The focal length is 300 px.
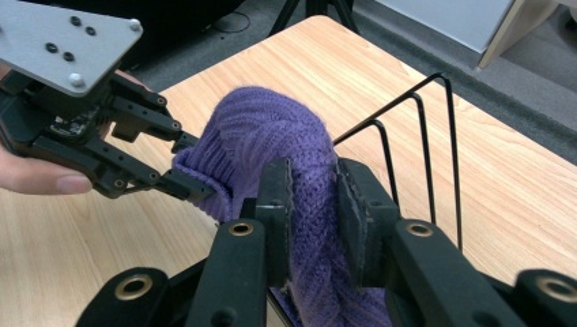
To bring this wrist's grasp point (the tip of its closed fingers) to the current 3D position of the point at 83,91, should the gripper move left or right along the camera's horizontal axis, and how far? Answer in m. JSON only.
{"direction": "left", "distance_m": 0.110}

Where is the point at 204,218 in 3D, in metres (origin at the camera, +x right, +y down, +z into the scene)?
(-0.091, 0.061, 0.325)

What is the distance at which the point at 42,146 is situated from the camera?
16.9cm

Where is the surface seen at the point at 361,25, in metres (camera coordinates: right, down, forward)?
(0.377, -0.710, 1.516)

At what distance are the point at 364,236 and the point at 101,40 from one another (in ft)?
0.559

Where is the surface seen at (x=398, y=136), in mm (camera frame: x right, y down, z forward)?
(139, -33, 374)

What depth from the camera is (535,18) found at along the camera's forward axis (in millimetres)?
1304

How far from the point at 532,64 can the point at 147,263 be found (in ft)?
5.375

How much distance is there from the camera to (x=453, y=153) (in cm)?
20.3

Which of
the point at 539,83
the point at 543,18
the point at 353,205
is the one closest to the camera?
the point at 353,205

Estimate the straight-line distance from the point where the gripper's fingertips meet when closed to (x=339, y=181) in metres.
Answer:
0.017

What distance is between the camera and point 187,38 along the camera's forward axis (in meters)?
1.553

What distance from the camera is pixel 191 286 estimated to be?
0.063 metres

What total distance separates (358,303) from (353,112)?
1.105ft

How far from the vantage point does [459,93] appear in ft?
3.970

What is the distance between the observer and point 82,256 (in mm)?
305

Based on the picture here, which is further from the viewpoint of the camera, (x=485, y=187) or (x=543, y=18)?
(x=543, y=18)

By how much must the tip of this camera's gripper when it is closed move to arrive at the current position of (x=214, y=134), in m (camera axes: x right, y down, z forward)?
(-0.059, -0.026, 0.088)

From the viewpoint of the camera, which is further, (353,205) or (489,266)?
(489,266)

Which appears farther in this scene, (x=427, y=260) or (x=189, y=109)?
(x=189, y=109)

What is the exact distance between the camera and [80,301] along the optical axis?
281mm

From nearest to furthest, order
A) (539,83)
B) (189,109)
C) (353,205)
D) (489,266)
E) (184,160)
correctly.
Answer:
(353,205)
(184,160)
(489,266)
(189,109)
(539,83)

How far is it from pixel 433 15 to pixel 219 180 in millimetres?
1463

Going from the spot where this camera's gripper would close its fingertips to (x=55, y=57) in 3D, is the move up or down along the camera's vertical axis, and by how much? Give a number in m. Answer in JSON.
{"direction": "up", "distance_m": 0.058}

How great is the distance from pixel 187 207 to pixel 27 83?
0.198 meters

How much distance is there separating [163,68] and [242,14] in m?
0.571

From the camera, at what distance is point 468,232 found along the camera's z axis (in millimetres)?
300
